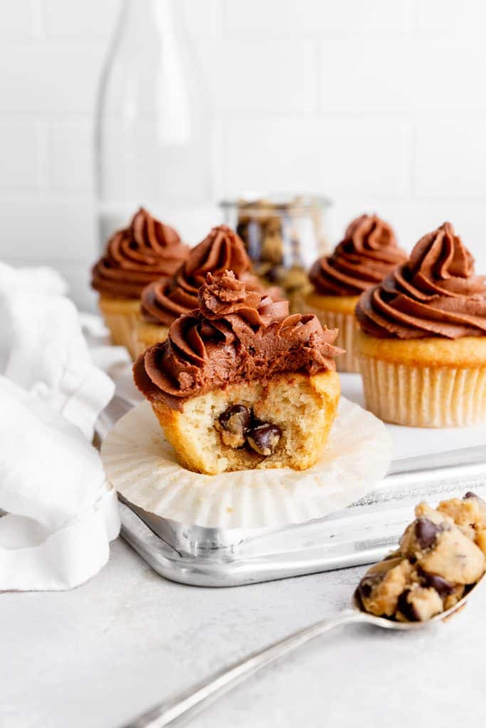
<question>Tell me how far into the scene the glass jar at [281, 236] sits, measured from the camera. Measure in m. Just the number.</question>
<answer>0.808</answer>
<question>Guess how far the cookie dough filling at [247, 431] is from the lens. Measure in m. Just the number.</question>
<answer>0.556</answer>
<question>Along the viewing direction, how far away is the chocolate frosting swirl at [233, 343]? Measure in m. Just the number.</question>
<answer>0.548</answer>
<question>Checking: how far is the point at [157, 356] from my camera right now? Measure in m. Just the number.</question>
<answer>0.561</answer>
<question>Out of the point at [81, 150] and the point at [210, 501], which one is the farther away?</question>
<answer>point at [81, 150]</answer>
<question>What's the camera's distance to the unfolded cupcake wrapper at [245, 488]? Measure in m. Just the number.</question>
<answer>0.532</answer>
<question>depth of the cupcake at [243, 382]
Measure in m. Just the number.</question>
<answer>0.553</answer>
